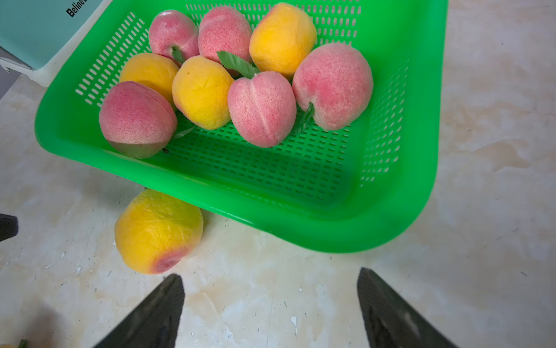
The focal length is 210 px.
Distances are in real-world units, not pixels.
Could you work out the distance between the spot at pixel (x=205, y=255) and the spot at pixel (x=231, y=235)? Round it.
0.04 m
From the camera, how far is the spot at pixel (x=217, y=258)? Round it.
0.23 m
need distance the spot at pixel (x=98, y=314) to the perforated plastic basket located at (x=300, y=229)
Round it.
0.26 m
How far is the perforated plastic basket located at (x=300, y=229) from where the picture was taken? Round it.
0.14 m
